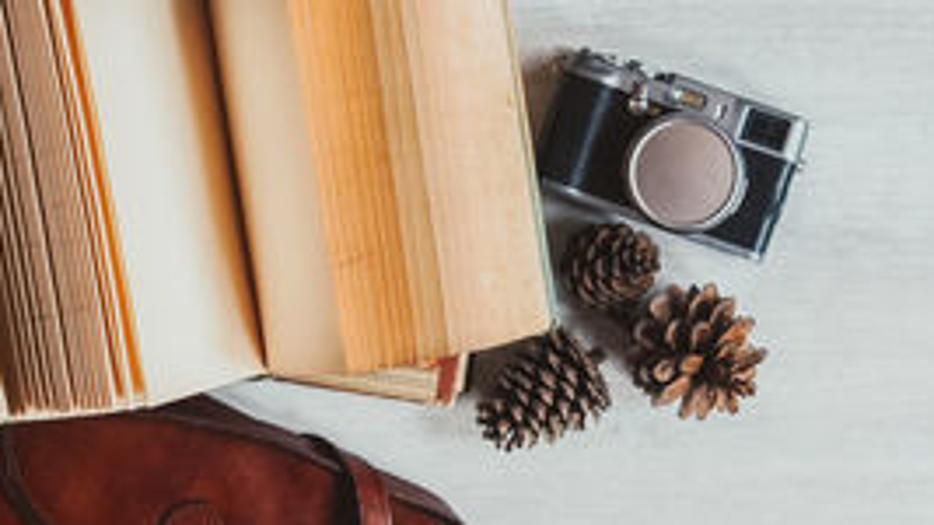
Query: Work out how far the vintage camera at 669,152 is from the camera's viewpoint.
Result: Around 31.1 inches.
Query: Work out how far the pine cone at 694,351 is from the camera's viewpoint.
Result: Around 32.0 inches.
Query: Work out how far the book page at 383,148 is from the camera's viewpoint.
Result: Around 27.1 inches.
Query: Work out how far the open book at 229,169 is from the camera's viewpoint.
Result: Around 29.3 inches.
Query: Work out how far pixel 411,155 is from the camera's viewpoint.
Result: Around 27.1 inches.
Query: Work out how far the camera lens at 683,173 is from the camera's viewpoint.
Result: Around 31.1 inches.
